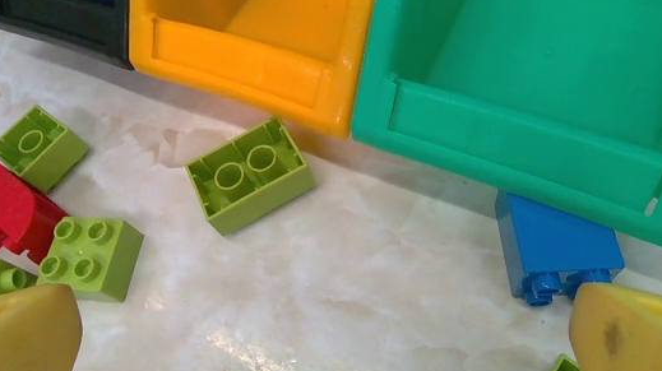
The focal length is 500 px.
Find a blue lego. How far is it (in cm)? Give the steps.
Pixel: (552, 249)
Edge pixels: (504, 252), (611, 230)
Size in the image = sqrt((611 - 504)^2 + (252 - 230)^2) = 109 px
Actual size: about 3.7 cm
Distance from the camera = focal length * actual size / size in the image = 500 * 3.7 / 109 = 17.0 cm
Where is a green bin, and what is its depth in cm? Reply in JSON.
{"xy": [527, 129], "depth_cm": 17.1}
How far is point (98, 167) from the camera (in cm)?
26.2
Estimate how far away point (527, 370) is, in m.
0.176
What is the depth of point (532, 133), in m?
0.171
